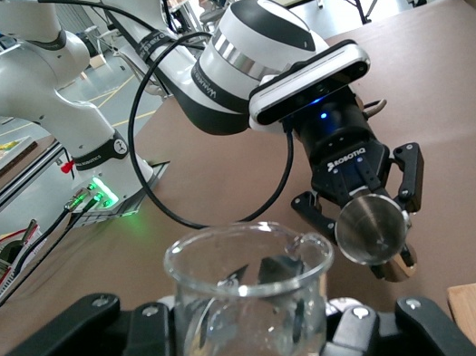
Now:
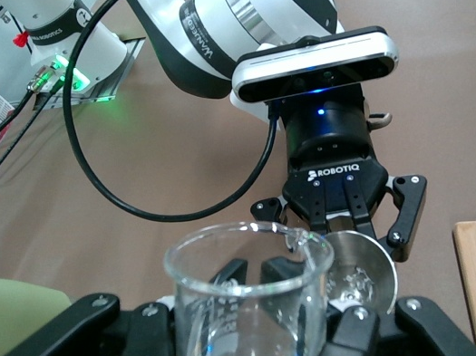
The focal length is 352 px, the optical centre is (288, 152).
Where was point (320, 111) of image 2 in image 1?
moved
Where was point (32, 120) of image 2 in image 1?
[60, 238]
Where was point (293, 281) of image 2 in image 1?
moved
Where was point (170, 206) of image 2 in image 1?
hidden
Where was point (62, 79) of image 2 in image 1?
[94, 198]
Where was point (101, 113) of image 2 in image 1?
[124, 226]
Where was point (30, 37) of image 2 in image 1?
[74, 164]
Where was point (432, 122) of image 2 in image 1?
hidden
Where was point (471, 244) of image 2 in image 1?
[465, 307]
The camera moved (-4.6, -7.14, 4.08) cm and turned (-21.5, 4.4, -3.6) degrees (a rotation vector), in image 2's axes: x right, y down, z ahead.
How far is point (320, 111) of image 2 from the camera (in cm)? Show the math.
Match in image 1: it moved, so can't triangulate
Estimated depth ≈ 25.2 cm
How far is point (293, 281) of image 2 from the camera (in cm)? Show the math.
Match in image 1: it moved, so can't triangulate
Estimated depth ≈ 10.8 cm
